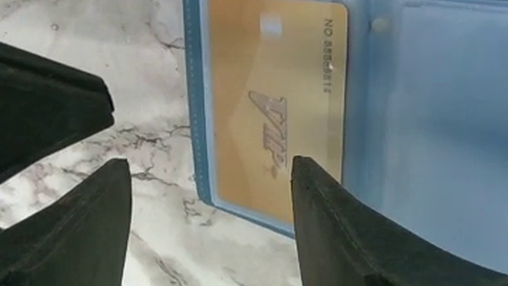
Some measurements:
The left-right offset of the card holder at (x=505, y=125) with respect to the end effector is 8.2 cm to the right.
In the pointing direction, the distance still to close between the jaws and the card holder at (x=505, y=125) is 1.0 cm.
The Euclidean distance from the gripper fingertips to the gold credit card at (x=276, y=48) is 5.7 cm.
